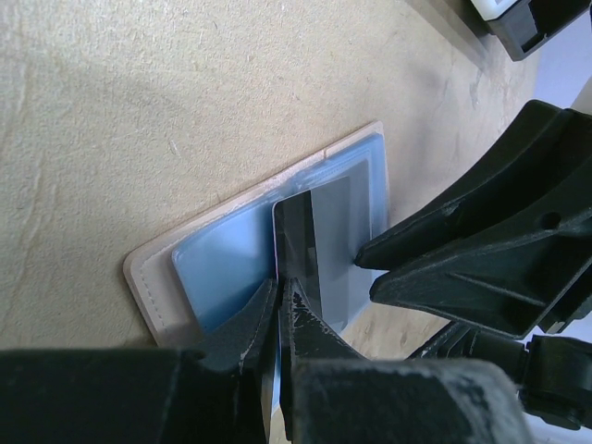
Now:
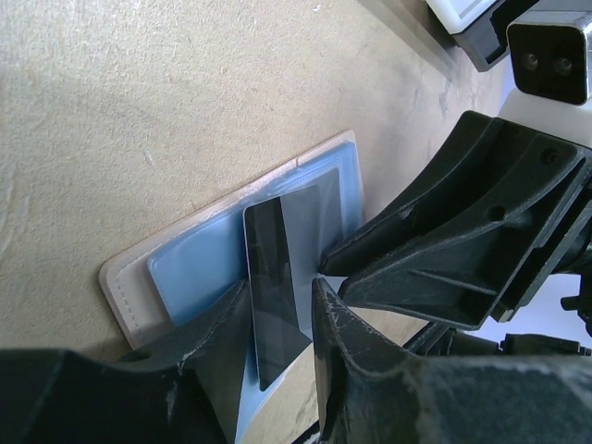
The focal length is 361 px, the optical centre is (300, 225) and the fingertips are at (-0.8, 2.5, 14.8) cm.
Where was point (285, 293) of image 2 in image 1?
[312, 292]
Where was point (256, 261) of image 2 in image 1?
[284, 258]
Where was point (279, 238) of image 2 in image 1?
[308, 233]
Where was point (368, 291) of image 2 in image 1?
[401, 291]
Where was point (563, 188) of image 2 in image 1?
out of view
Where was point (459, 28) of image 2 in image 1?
[495, 13]
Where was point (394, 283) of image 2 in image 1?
[430, 285]
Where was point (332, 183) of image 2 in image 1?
[362, 176]
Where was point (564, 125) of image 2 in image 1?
out of view
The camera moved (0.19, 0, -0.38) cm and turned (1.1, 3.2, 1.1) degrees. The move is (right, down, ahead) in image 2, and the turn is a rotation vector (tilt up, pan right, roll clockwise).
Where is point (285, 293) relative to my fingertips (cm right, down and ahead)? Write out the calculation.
Same point in image 1: (312, 292)
Lens distortion: small
With the camera's turn undone = (312, 292) rotated by (-1.1, -3.2, -1.1) degrees = (293, 299)
Shift in x = 293 - 285 = 8 px, too small to triangulate
Depth by eye ≈ 17.0 cm
Right of the camera = (x - centre x) * depth / focal length = (285 - 300) * 17.0 / 361 = -0.7 cm
Down from the camera = (y - centre y) * depth / focal length = (293 - 225) * 17.0 / 361 = 3.2 cm
From the fingertips = (right, down, depth) - fingertips = (-0.7, 3.2, 17.0) - (-0.8, 2.5, 14.8) = (0.1, 0.7, 2.2) cm
Between the fingers? no
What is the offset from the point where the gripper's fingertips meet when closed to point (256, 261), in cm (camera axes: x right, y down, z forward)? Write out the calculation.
Same point in image 1: (284, 258)
Lens distortion: small
With the camera's turn undone = (284, 258) rotated by (-1.1, -3.2, -1.1) degrees = (264, 266)
Shift in x = 264 - 256 = 8 px, too small to triangulate
Depth by eye ≈ 15.1 cm
Right of the camera = (x - centre x) * depth / focal length = (256 - 300) * 15.1 / 361 = -1.8 cm
Down from the camera = (y - centre y) * depth / focal length = (261 - 225) * 15.1 / 361 = 1.5 cm
From the fingertips = (right, down, depth) - fingertips = (-1.8, 1.5, 15.1) - (-0.8, 2.5, 14.8) = (-1.0, -1.0, 0.3) cm
Between the fingers? maybe
